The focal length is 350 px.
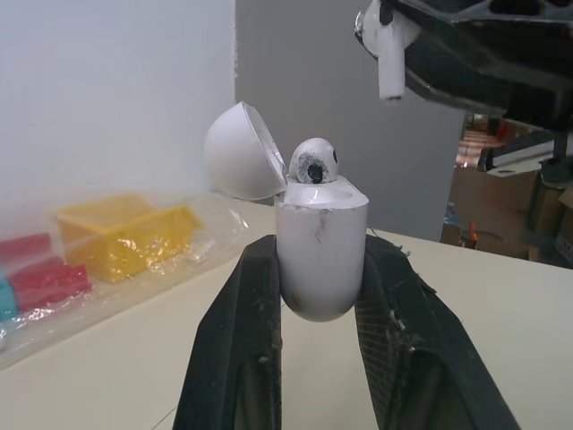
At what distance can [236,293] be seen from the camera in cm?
7.0

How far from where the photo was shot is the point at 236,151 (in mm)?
72

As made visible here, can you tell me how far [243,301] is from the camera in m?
0.07

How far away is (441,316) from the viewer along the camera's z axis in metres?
0.06

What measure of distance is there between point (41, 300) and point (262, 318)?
39.0cm

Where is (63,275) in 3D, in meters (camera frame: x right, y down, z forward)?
(-0.237, 0.062, 0.377)

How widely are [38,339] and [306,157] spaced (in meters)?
0.37

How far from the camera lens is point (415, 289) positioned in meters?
0.07

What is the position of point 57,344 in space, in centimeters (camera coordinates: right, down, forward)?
(-22.1, 12.3, 34.3)

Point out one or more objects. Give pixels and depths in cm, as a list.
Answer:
- white earbud case (320,256): 7.4 cm

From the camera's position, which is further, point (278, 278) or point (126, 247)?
point (126, 247)

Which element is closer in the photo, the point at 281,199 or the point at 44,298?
the point at 281,199

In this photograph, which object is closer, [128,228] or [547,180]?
[547,180]

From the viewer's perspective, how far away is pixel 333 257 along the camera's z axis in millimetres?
74

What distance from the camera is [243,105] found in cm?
7.7

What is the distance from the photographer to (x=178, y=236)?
50.6 cm
